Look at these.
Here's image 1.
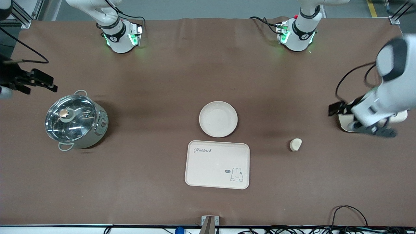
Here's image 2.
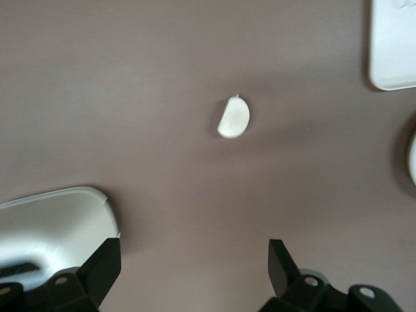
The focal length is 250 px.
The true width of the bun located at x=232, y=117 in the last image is 4.3 centimeters.
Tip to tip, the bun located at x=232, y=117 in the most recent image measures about 6.4 centimeters.
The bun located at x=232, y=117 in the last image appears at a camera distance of 38.5 centimeters.
